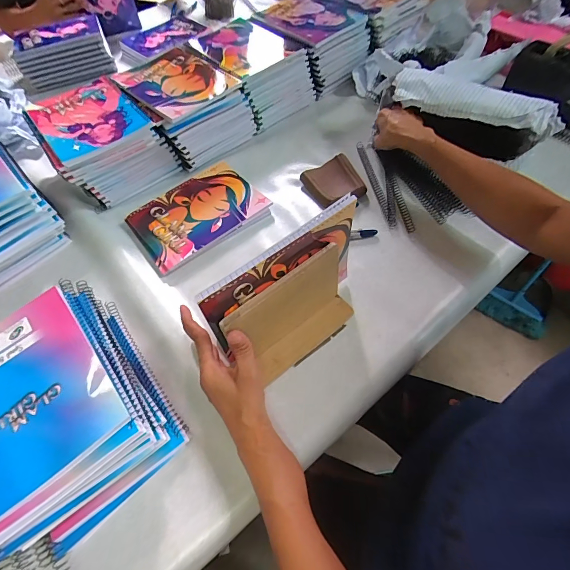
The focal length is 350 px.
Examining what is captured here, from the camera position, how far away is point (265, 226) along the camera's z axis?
1.873 feet

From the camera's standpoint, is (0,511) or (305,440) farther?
(305,440)

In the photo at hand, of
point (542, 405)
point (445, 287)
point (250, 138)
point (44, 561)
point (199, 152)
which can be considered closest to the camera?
point (542, 405)

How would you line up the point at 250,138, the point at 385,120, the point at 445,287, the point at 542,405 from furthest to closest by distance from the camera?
the point at 250,138, the point at 385,120, the point at 445,287, the point at 542,405

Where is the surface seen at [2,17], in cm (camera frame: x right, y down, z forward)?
(-84.5, -80.0, 105.3)

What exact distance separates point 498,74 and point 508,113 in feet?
1.024

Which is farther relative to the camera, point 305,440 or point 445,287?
point 445,287

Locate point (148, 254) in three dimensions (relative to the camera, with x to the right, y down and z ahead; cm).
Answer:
(-21.2, -4.7, 54.8)

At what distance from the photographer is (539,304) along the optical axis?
129.3 cm

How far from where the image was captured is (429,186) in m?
0.595

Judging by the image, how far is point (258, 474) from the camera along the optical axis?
1.095 feet

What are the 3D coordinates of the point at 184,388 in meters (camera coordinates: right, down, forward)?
(-0.122, 0.126, 0.428)

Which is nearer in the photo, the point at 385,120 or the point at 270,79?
the point at 385,120

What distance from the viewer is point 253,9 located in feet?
3.587

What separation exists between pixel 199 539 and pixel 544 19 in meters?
1.209

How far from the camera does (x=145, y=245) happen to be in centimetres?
55.7

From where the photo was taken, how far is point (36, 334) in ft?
1.251

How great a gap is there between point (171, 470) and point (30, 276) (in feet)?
1.267

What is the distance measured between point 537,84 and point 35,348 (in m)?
0.867

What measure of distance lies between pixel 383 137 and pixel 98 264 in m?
0.495

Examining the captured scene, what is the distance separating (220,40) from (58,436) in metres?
0.734

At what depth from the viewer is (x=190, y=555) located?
1.133ft

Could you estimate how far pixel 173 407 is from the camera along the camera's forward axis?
411 mm
